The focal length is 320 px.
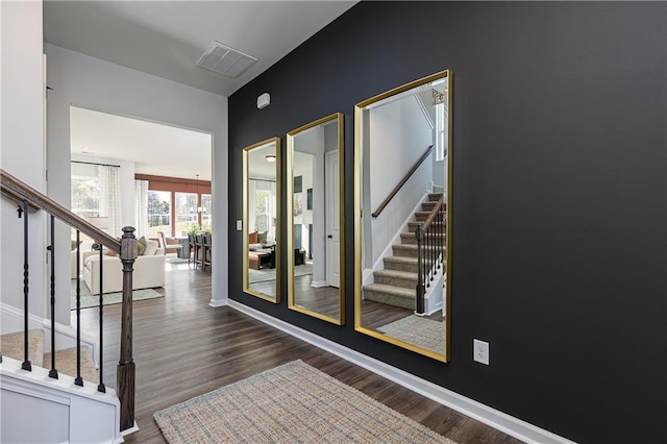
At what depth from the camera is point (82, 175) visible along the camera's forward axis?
7793 mm

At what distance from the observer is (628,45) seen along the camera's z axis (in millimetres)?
1307

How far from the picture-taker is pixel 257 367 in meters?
2.36

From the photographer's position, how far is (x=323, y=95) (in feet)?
9.03

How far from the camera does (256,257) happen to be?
3.70m

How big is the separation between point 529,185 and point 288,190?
2.17 m

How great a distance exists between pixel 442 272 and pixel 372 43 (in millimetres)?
1719

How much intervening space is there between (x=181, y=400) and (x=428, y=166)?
2125 mm

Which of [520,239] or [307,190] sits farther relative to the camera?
[307,190]

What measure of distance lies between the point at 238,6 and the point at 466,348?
2878 millimetres

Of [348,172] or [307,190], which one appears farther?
[307,190]

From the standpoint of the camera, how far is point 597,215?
1379 mm

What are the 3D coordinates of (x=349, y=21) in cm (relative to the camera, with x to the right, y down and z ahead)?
(13, -160, 252)

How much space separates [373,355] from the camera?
2.30 meters

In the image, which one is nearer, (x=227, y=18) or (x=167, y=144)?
(x=227, y=18)

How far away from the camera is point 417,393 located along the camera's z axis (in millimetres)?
1997

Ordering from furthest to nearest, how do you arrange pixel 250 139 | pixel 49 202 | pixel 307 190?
pixel 250 139 → pixel 307 190 → pixel 49 202

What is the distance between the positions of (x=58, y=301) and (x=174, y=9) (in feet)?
8.95

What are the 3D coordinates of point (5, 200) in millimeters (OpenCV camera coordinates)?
(-1839, -120, 1771)

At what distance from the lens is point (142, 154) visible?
755cm

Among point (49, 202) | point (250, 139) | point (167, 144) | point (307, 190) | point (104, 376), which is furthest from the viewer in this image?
point (167, 144)

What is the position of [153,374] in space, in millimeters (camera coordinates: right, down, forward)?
(-1275, 1083, 2238)

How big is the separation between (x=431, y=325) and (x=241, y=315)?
244 cm
